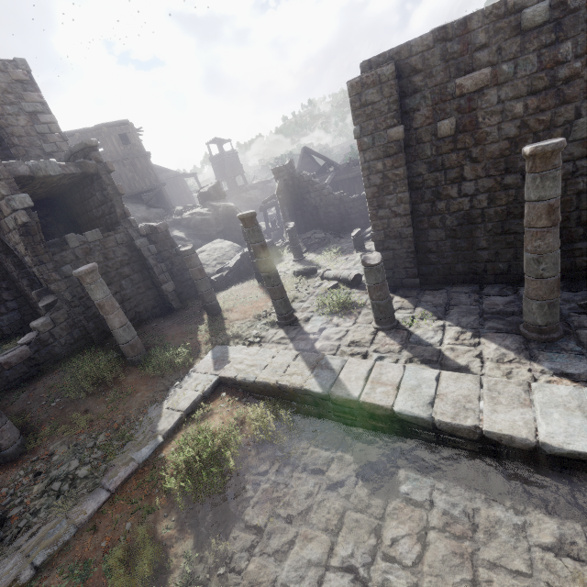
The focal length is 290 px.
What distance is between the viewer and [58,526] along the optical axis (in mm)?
5305

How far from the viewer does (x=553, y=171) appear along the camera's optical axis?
5.09 m

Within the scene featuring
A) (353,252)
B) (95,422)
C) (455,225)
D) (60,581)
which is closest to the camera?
(60,581)

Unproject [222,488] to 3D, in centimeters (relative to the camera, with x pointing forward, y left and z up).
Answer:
(556, 135, -369)

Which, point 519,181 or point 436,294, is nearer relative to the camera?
point 519,181

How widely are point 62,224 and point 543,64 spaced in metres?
18.2

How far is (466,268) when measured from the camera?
9.32m

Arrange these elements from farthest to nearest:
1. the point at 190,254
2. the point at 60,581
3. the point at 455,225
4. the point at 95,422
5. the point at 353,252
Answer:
the point at 353,252
the point at 190,254
the point at 455,225
the point at 95,422
the point at 60,581

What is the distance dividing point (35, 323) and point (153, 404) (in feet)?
17.3

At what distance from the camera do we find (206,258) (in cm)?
1928

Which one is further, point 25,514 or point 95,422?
point 95,422

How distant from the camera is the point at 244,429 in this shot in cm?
662

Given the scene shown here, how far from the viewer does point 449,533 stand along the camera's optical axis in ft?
13.1

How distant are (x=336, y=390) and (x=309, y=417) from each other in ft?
3.17

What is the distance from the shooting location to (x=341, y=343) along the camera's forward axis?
8273 mm

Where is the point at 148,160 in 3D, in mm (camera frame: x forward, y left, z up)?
(27734, 13737, 12524)

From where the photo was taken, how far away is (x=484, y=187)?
808cm

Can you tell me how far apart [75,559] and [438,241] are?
36.6ft

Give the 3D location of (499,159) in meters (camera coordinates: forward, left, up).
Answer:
(7.66, -5.37, 3.51)

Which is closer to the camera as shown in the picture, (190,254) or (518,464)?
(518,464)

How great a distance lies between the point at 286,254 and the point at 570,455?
54.5ft

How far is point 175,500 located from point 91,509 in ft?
5.11

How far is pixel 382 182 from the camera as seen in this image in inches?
353
